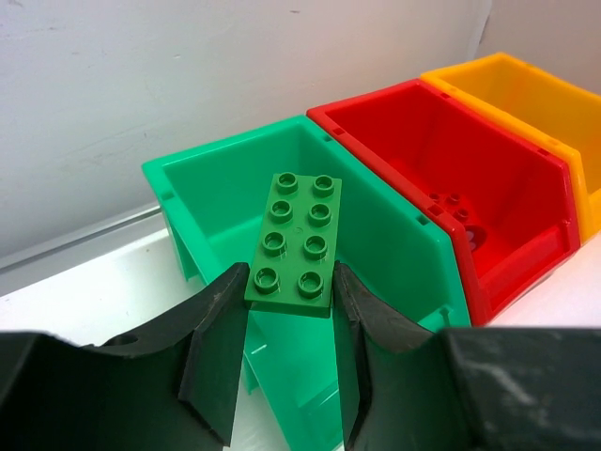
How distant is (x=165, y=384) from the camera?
6.1 cm

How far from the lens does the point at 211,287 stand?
4.52 inches

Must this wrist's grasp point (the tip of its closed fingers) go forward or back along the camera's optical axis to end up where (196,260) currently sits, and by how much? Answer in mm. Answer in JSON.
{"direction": "forward", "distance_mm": 24}

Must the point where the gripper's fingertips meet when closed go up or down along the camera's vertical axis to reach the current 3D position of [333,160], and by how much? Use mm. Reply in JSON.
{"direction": "up", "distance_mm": 62}

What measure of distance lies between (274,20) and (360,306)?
11.59 inches

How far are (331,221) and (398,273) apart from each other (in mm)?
95

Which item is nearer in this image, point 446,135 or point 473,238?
point 473,238

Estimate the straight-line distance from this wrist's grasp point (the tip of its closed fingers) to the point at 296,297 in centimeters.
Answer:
2.2

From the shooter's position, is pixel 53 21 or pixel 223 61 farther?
pixel 223 61

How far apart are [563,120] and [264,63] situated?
279 millimetres

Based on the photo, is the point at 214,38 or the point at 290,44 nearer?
the point at 214,38

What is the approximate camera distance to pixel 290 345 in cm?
22.6

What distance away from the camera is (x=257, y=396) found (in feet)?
0.68

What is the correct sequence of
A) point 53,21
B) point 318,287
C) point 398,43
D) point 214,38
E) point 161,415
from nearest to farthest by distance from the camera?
point 161,415 → point 318,287 → point 53,21 → point 214,38 → point 398,43

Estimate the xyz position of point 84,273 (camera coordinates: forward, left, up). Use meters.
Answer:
(0.258, 0.155, -0.031)

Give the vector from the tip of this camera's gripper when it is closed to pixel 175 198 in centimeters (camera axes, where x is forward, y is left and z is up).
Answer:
(5.1, 6.4, 3.4)

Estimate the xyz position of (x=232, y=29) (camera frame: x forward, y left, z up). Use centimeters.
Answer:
(29.5, 5.7, 16.3)

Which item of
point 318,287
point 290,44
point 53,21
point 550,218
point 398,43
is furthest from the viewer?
point 398,43

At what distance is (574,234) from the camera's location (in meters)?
0.25

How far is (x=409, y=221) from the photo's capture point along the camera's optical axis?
0.20m

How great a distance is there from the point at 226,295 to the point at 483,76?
0.36 metres

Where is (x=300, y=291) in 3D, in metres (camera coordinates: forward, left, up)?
(0.129, 0.001, -0.021)

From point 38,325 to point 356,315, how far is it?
0.23 m

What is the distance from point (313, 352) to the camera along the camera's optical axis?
0.22 m

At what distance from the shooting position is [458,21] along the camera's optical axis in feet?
1.45

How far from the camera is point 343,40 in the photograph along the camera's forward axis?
0.36 m

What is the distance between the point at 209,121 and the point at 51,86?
0.12 m
